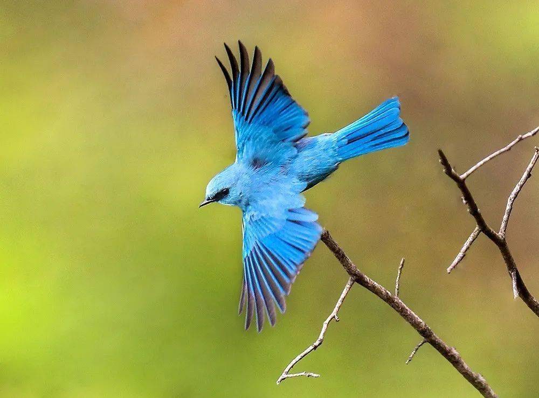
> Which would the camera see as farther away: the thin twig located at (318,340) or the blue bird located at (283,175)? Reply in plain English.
the blue bird
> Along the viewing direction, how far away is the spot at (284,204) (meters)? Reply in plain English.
About 0.741 meters from the camera.
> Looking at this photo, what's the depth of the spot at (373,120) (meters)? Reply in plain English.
About 0.756 meters from the camera.
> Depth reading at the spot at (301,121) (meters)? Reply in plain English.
Around 0.744 meters.
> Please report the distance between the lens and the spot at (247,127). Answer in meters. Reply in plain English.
Its depth is about 0.768 meters.
